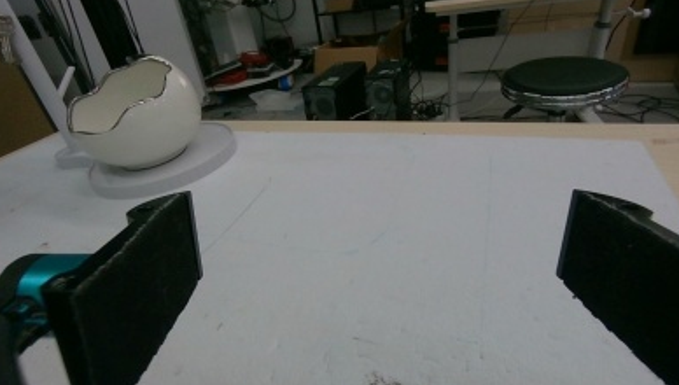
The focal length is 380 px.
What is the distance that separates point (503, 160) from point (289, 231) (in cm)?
20.4

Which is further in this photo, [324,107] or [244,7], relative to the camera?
[244,7]

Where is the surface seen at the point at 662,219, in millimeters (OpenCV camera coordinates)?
(219, 18, 258)

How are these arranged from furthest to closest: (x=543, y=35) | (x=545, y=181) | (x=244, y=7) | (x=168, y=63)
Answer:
1. (x=244, y=7)
2. (x=543, y=35)
3. (x=168, y=63)
4. (x=545, y=181)

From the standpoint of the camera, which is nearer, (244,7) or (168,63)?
(168,63)

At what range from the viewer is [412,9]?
260.7cm

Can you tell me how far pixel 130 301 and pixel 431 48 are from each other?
2898 millimetres

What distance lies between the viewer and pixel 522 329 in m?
0.20

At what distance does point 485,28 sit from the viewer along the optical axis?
2076 mm

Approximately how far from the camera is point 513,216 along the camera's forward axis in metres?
0.28

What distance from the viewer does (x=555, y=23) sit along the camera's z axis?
73.25 inches

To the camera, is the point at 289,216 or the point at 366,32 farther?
the point at 366,32

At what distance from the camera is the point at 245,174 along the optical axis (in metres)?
0.40

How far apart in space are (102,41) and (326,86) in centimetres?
83.8

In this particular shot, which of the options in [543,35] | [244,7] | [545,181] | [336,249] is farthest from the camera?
[244,7]

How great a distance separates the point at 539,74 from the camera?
109.3 centimetres

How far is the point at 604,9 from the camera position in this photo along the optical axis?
142.0 cm

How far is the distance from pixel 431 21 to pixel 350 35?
731 mm

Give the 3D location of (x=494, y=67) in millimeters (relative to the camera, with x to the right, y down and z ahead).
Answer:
(720, -583, 1764)

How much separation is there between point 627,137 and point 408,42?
2546 millimetres

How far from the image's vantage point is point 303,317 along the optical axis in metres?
0.23

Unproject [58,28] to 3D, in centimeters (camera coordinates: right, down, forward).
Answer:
(-93.3, -54.4, 124.4)

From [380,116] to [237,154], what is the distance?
1.43 metres
